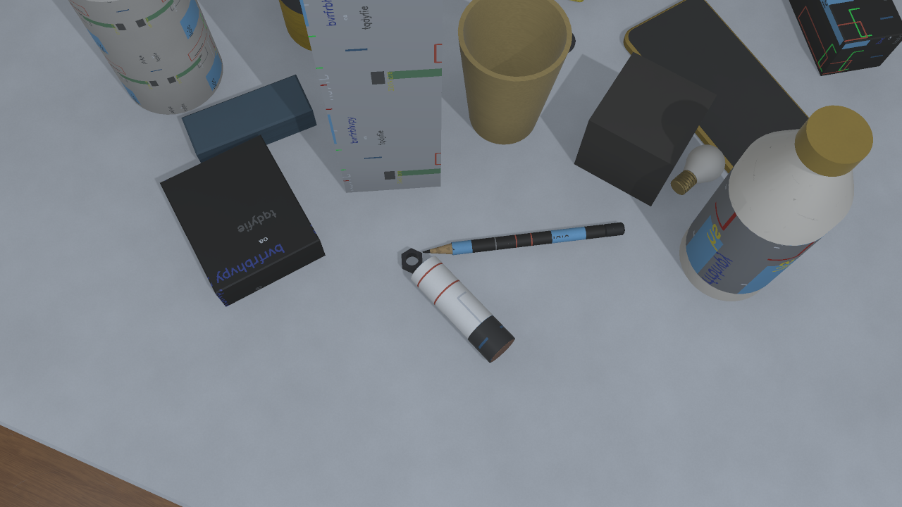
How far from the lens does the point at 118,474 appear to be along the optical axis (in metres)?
0.466

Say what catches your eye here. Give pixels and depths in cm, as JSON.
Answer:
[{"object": "pen", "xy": [530, 239], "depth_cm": 51.2}, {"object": "bulb", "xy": [700, 168], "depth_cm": 51.8}]

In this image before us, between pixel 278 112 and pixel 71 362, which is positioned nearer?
pixel 71 362

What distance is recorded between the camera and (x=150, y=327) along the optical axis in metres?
0.496

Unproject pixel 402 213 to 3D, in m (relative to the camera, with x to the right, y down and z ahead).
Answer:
(-0.031, -0.025, 0.526)

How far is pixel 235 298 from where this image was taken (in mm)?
497

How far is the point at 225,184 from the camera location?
50.1 cm

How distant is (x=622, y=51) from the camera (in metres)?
0.572

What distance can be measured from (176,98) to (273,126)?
0.065 metres

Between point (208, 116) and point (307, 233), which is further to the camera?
point (208, 116)

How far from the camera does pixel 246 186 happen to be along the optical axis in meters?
0.501

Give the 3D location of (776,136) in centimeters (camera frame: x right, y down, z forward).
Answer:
(16.2, -5.8, 40.9)

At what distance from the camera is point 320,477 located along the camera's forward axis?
0.466m

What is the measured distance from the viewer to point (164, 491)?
1.516 feet

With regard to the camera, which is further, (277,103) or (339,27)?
(277,103)

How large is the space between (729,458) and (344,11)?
326 millimetres

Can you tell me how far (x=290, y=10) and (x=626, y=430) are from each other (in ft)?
1.107

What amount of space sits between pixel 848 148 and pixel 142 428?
15.74 inches
